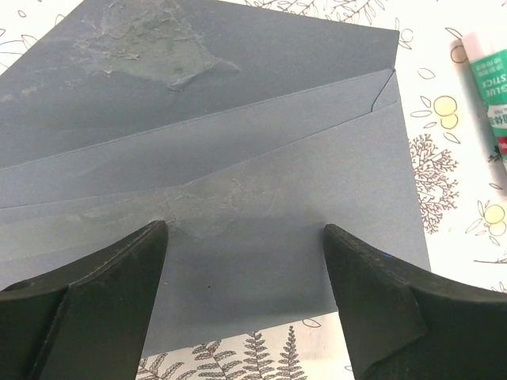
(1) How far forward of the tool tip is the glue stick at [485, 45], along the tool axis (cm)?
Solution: 4.9 cm
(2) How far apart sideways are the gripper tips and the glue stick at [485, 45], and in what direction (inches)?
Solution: Right by 4.0 in
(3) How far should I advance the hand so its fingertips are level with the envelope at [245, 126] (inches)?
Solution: 1.4 in
